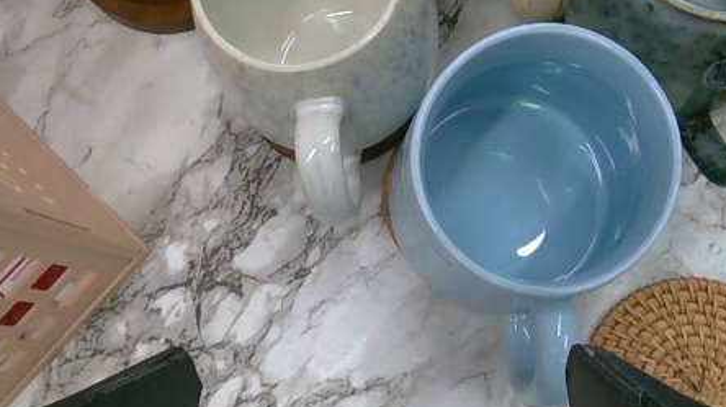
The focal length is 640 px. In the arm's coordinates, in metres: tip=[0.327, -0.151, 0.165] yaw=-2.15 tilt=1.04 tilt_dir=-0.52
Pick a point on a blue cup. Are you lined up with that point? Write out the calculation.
Blue cup: pixel (538, 174)
Going straight down, the gripper lands at: (424, 372)
Gap right in the picture ≈ 0.054 m
Gap up in the picture ≈ 0.089 m
Picture right, in the arm's axes = (cos(yaw), sin(yaw)) = (cos(-2.15), sin(-2.15)) = (-0.547, -0.837)
Picture up, in the arm's axes = (-sin(yaw), cos(yaw)) = (0.837, -0.547)
Move = gap right × picture right + gap up × picture up = 0.054 × (-0.547, -0.837) + 0.089 × (0.837, -0.547) = (0.045, -0.094) m
New position = tip + move = (0.327, -0.151) + (0.045, -0.094) = (0.372, -0.245) m
Length of the move = √(0.045² + (-0.094)²) = 0.104 m
Lined up (within 0.02 m)? 0.104 ≥ 0.02, so no
